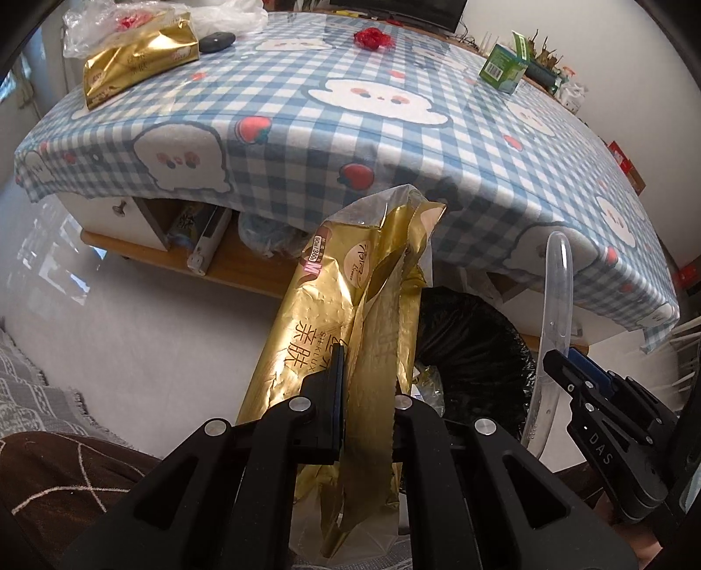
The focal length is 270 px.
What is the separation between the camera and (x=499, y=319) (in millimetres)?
354

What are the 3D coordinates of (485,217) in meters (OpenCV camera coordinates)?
(0.104, -0.054, 0.181)

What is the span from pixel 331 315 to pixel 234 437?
0.218 feet

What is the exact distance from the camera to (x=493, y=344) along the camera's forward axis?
0.378m

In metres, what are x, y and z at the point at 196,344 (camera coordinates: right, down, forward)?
(-0.331, 0.123, 0.515)

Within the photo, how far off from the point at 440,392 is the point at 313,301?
47.5cm

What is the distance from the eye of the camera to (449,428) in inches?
2.86

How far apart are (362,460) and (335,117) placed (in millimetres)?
195

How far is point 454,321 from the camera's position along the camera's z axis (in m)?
0.386

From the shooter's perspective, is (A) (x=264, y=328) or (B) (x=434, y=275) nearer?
(B) (x=434, y=275)

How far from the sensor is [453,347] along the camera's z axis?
0.446 meters

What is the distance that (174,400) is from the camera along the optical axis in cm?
45.8

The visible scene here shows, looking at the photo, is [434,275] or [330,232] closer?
[330,232]

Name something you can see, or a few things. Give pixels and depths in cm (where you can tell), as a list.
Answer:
- full gold tissue pack (140,61)
- empty gold tissue wrapper (332,307): 12.1 cm
- bench (350,145): 15.5 cm

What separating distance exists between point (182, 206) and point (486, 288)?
0.526 meters

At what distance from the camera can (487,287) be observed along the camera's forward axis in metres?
0.369

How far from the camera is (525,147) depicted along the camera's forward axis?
208 mm
